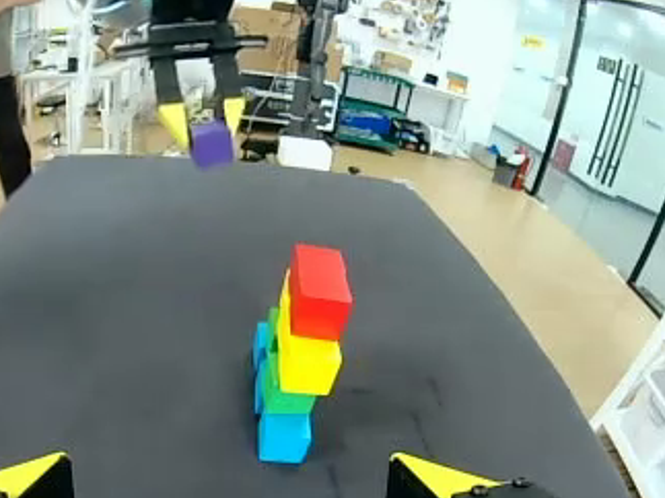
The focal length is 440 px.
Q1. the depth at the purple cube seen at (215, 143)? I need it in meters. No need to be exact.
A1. About 0.3 m from the camera.

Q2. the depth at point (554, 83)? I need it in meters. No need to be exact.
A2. About 4.1 m from the camera.

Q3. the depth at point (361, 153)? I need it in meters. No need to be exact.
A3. About 4.1 m from the camera.

